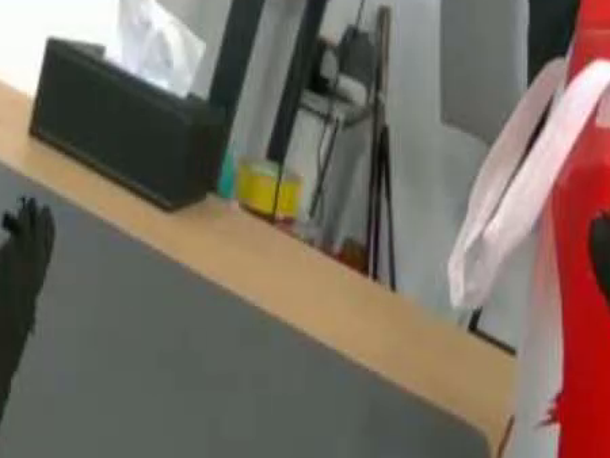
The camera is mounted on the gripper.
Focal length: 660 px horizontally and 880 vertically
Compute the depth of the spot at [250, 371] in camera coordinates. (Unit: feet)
1.7 feet

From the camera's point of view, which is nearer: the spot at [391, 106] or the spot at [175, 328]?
The spot at [175, 328]

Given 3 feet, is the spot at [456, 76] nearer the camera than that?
No

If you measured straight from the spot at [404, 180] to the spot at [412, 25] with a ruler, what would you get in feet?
1.8 feet

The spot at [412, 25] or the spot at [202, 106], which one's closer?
The spot at [202, 106]

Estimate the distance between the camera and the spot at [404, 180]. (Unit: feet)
10.1 feet

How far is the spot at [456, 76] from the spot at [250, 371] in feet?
5.5 feet

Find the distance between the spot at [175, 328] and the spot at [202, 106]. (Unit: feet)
1.1 feet

